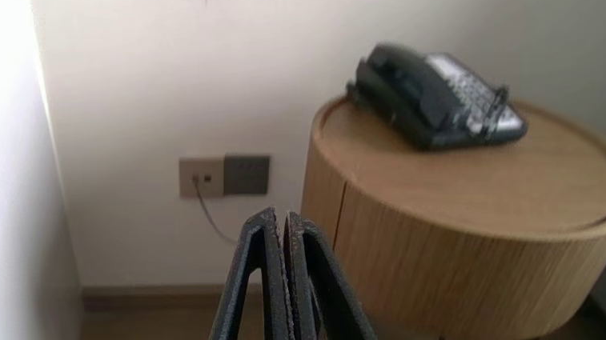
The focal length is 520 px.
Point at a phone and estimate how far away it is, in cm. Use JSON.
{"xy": [427, 96], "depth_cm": 65.2}
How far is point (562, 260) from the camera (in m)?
0.531
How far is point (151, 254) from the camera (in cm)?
114.1
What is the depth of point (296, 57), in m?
0.873
